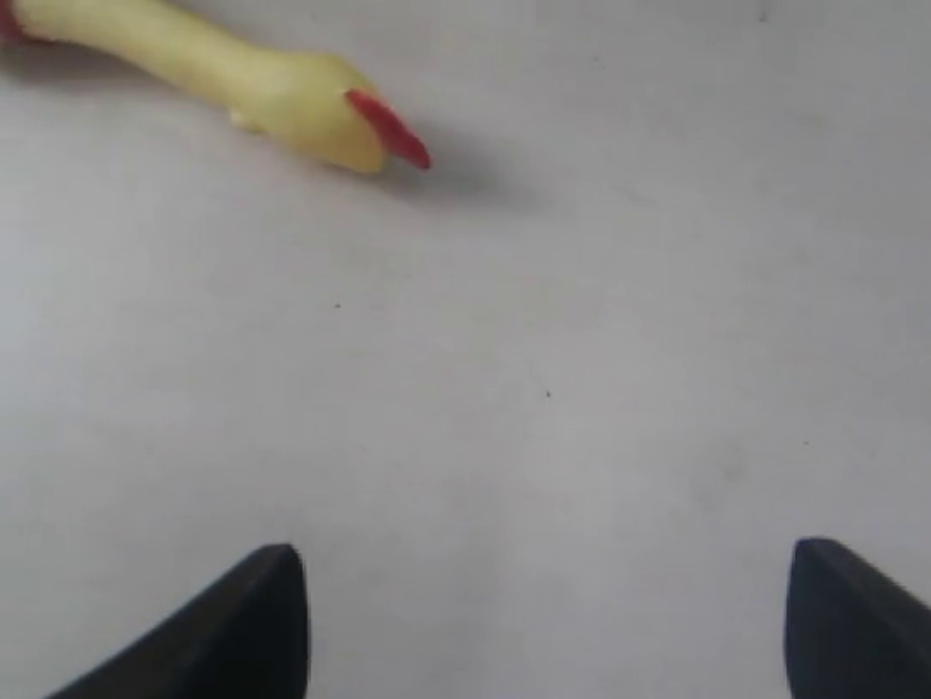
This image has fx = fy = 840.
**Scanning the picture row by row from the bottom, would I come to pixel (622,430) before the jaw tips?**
no

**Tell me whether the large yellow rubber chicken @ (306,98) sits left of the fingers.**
yes

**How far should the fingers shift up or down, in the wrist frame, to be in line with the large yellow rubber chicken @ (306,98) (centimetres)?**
up 5.9 cm

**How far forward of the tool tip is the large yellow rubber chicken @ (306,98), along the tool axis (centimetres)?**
21.3 cm

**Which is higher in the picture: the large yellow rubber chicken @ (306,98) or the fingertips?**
the large yellow rubber chicken @ (306,98)

